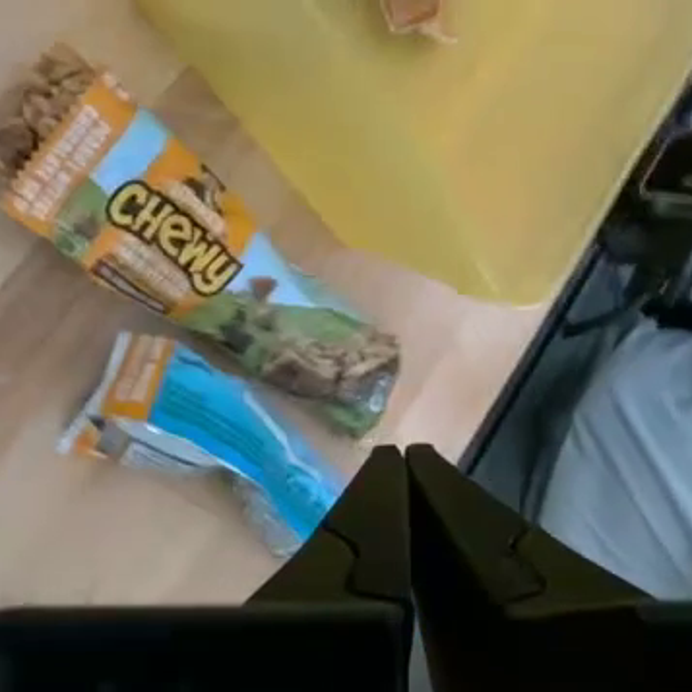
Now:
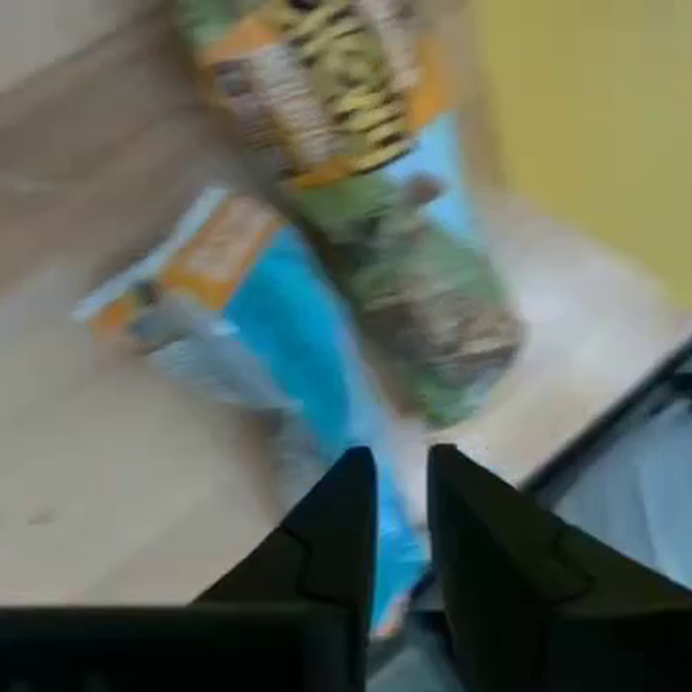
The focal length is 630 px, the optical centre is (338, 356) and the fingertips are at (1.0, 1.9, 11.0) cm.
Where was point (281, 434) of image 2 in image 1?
[235, 483]
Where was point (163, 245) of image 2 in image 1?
[100, 386]
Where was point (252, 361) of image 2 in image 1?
[185, 443]
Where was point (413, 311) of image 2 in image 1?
[296, 364]
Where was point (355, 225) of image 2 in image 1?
[224, 327]
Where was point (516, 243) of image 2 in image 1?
[367, 285]
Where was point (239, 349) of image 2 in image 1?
[171, 438]
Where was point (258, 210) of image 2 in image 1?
[156, 339]
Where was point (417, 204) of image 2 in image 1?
[263, 296]
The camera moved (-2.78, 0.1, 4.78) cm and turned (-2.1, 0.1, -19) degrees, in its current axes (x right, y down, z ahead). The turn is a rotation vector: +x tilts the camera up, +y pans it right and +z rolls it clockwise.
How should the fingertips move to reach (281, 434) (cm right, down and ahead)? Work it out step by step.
Same point in image 1: (235, 483)
Lens distortion: small
Corrected for the turn = (235, 483) rotated by (2.1, -0.1, 19) degrees = (203, 419)
Shift in x = 203 - 281 = -78 px
Pixels from centre = 203 - 338 = -135 px
Depth = (focal length * move right - pixels from centre * move ahead) / shift = (630 * (-2.78) - (-135) * 4.78) / (-78) = (-1751.4 - (-645.3)) / (-78) = -1106.1 / (-78) = 14.2 cm
Right of the camera = (x - centre x) * depth / focal length = (281 - 338) * 14.2 / 630 = -1.3 cm
Down from the camera = (y - centre y) * depth / focal length = (434 - 356) * 14.2 / 630 = 1.8 cm
From the fingertips = (right, down, depth) - fingertips = (-1.3, 1.8, 14.2) - (1.0, 1.9, 11.0) = (-2.3, -0.1, 3.2) cm
Between the fingers? no
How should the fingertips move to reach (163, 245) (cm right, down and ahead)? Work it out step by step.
Same point in image 1: (100, 386)
Lens distortion: small
Corrected for the turn = (100, 386) rotated by (2.1, -0.1, 19) degrees = (105, 284)
Shift in x = 105 - 163 = -58 px
Pixels from centre = 105 - 338 = -233 px
Depth = (focal length * move right - pixels from centre * move ahead) / shift = (630 * (-2.78) - (-233) * 4.78) / (-58) = (-1751.4 - (-1113.74)) / (-58) = -637.66 / (-58) = 11.0 cm
Right of the camera = (x - centre x) * depth / focal length = (163 - 338) * 11.0 / 630 = -3.1 cm
Down from the camera = (y - centre y) * depth / focal length = (245 - 356) * 11.0 / 630 = -1.9 cm
From the fingertips = (right, down, depth) - fingertips = (-3.1, -1.9, 11.0) - (1.0, 1.9, 11.0) = (-4.1, -3.8, 0.0) cm
Between the fingers? no
